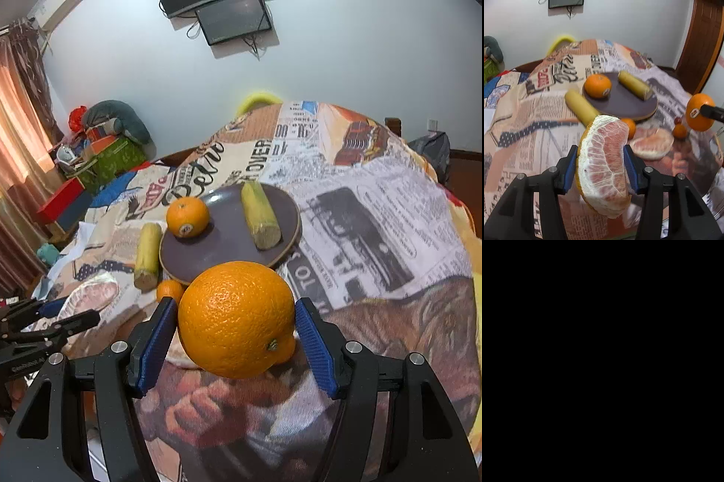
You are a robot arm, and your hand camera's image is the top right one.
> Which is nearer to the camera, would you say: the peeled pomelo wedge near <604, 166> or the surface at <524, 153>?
peeled pomelo wedge near <604, 166>
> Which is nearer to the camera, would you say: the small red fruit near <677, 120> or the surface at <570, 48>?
small red fruit near <677, 120>
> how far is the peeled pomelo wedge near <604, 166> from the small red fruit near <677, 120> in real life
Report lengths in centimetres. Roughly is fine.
23
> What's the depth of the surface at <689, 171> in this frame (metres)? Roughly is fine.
0.16
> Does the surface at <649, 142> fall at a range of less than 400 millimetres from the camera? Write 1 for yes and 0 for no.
1
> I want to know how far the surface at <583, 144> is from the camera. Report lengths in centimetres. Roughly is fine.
10
